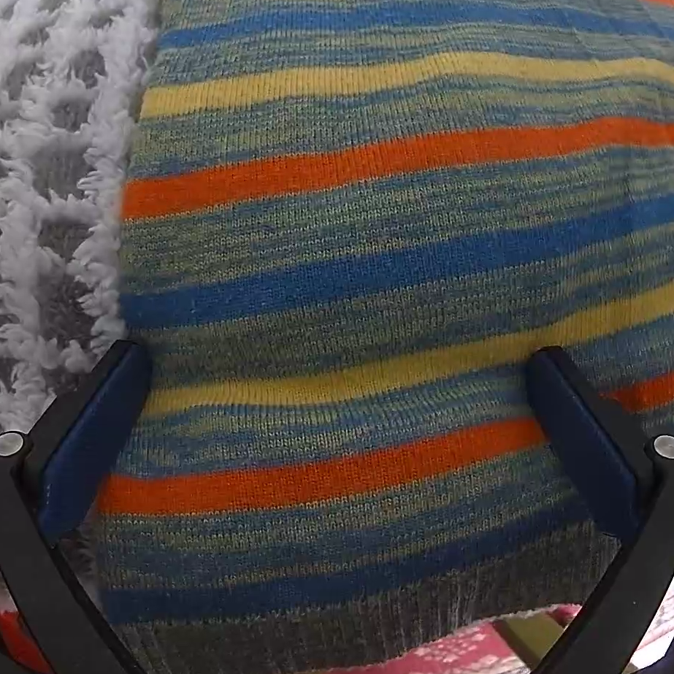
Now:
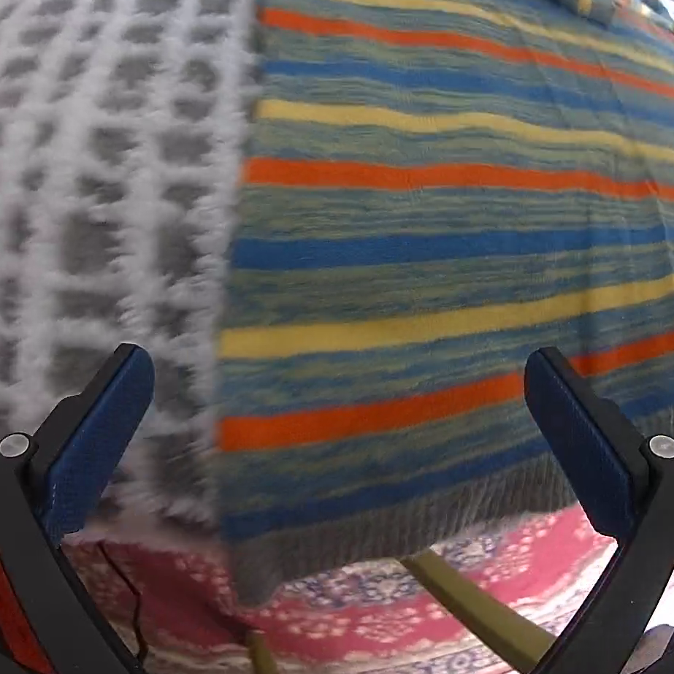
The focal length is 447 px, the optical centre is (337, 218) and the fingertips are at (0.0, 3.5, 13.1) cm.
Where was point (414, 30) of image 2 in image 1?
out of view
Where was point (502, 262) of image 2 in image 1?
[490, 280]
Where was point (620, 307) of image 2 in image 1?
out of view
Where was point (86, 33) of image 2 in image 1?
out of view
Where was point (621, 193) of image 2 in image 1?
out of view
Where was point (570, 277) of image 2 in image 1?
[599, 284]
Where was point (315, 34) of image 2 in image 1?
out of view
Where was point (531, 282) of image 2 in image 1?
[536, 301]
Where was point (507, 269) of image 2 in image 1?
[499, 288]
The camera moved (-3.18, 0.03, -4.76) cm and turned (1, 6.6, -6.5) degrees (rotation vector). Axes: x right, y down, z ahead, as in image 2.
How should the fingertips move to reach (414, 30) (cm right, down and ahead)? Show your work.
Same point in image 1: out of view, so can't triangulate
Estimated depth ≈ 18.2 cm
Right of the camera ≈ 3.4 cm
Down from the camera ≈ -8.3 cm
From the fingertips = (right, down, depth) − fingertips = (3.4, -8.3, 18.2) − (0.0, 3.5, 13.1) = (3.4, -11.8, 5.1) cm
Between the fingers? no
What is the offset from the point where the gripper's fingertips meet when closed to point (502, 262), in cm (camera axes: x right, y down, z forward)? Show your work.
Same point in image 1: (490, 280)
Lens distortion: small
Corrected for the turn = (490, 280) rotated by (-1, -6.6, 6.5) degrees = (427, 300)
Parallax in x = 427 − 502 = -75 px
Pixels from centre = 427 − 337 = 90 px
Depth = (focal length × move right − pixels from centre × move ahead) ÷ parallax = (447 × (-3.18) − 90 × (-4.76)) ÷ (-75) = (-1421.46 − (-428.4)) ÷ (-75) = -993.06 ÷ (-75) = 13.2 cm
Right of the camera ≈ 5.1 cm
Down from the camera ≈ 1.4 cm
From the fingertips = (right, down, depth) − fingertips = (5.1, 1.4, 13.2) − (0.0, 3.5, 13.1) = (5.1, -2.1, 0.1) cm
Between the fingers? no
